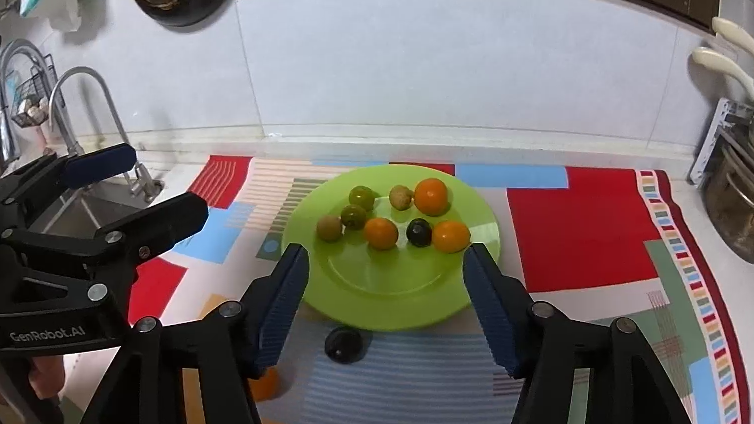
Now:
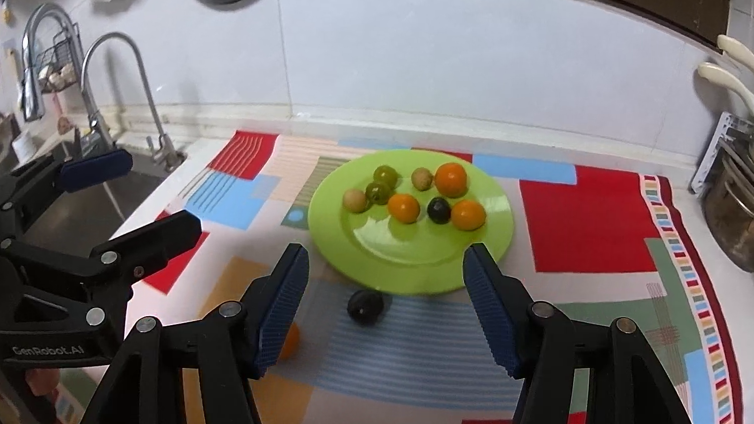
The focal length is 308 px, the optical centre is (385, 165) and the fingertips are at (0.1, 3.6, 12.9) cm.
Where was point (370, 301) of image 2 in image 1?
[347, 340]
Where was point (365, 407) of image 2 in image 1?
out of view
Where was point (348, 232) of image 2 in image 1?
[324, 263]
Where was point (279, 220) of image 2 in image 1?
[254, 251]
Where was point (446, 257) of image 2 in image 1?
[430, 283]
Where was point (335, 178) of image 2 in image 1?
[310, 202]
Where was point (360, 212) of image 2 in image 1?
[335, 240]
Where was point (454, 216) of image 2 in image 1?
[435, 238]
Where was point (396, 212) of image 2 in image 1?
[373, 238]
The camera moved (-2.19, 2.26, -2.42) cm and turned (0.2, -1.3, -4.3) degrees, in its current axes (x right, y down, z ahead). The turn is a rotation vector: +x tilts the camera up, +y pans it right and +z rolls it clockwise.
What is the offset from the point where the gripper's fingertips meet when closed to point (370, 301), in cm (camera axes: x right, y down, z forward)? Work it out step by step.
Match in image 1: (347, 340)
Lens distortion: too large to triangulate
Depth ≈ 23.0 cm
Right of the camera ≈ -1.2 cm
Down from the camera ≈ 10.8 cm
From the fingertips = (right, down, depth) − fingertips = (-1.2, 10.8, 23.0) − (0.1, 3.6, 12.9) = (-1.3, 7.2, 10.1) cm
Between the fingers? no
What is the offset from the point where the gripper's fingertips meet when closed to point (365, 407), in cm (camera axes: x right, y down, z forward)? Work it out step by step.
Match in image 1: out of view, so can't triangulate
Depth ≈ 17.3 cm
Right of the camera ≈ -1.5 cm
Down from the camera ≈ 17.6 cm
From the fingertips = (right, down, depth) − fingertips = (-1.5, 17.6, 17.3) − (0.1, 3.6, 12.9) = (-1.6, 14.0, 4.4) cm
Between the fingers? no
